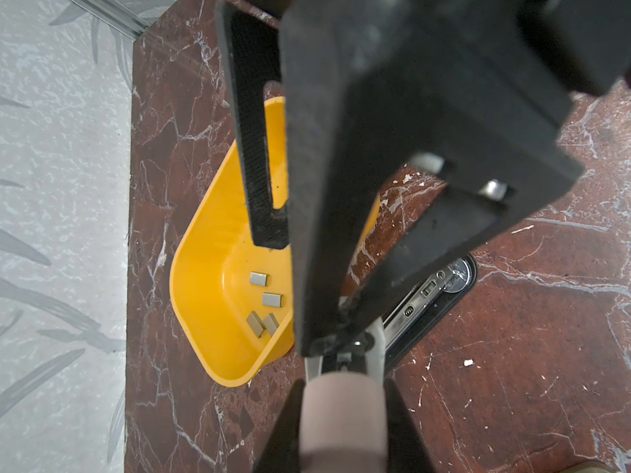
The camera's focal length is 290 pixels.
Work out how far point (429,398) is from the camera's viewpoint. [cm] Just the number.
23.6
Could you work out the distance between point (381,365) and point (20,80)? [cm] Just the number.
70.3
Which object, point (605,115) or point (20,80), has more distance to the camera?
point (20,80)
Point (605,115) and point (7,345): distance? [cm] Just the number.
71.3
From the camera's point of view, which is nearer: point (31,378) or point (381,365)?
point (381,365)
